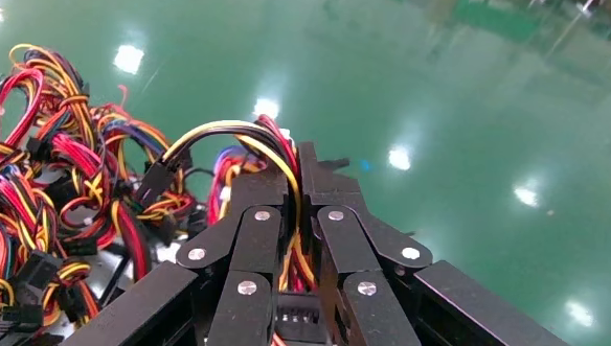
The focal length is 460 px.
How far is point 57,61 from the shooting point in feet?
1.290

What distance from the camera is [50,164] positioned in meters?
0.355

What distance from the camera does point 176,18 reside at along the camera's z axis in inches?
107.86

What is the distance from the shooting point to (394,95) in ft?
9.600

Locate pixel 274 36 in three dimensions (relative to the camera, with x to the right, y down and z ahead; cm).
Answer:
(-20.9, -91.4, 299.7)

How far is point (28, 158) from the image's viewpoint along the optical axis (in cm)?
34.8

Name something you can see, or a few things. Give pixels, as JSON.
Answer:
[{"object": "wires", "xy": [23, 197]}]

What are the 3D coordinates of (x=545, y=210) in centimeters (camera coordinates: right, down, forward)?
(124.4, 19.3, 251.8)

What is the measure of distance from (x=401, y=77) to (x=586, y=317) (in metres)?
1.738

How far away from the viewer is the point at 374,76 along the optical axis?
301.3 cm

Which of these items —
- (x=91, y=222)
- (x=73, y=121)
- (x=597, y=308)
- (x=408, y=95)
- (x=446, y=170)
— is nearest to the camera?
(x=91, y=222)

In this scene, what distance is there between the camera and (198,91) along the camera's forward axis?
2274 millimetres

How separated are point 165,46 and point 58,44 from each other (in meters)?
0.562

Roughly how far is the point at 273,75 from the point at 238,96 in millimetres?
360

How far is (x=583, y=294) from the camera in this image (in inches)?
83.86

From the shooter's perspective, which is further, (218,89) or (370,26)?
(370,26)

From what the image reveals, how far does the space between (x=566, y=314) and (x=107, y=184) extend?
2150 mm

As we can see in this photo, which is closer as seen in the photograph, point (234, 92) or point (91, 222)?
point (91, 222)
